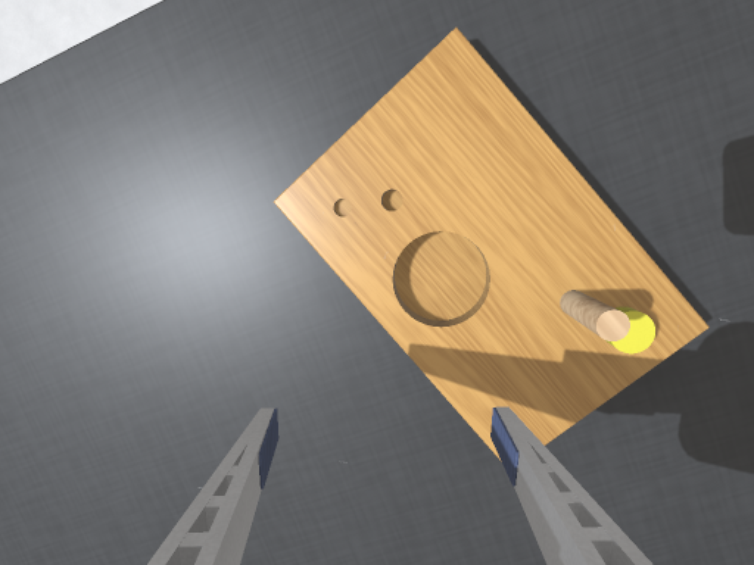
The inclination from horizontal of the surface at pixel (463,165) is 0 deg.
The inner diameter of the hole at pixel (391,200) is 1 cm.
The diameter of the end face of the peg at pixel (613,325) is 1 cm.
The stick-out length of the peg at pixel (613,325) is 4 cm.
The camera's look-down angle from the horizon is 80 deg.
